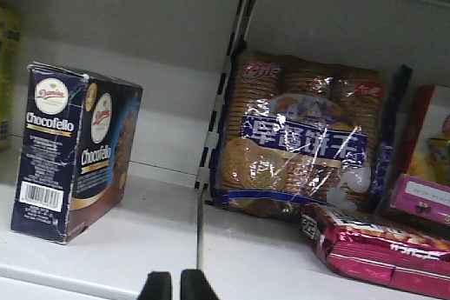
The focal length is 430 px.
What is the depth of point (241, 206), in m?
0.487
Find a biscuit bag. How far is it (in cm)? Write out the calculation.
Pixel: (300, 117)
Edge pixels: (284, 218), (307, 61)
Apparent span = √((307 - 284)² + (218 - 61)²) = 159 px
Actual span ≈ 18.0 cm
Distance from the camera = focal length · actual span / apparent span = 430 · 18.0 / 159 = 48.7 cm
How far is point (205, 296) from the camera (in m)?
0.100
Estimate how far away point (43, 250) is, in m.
0.298
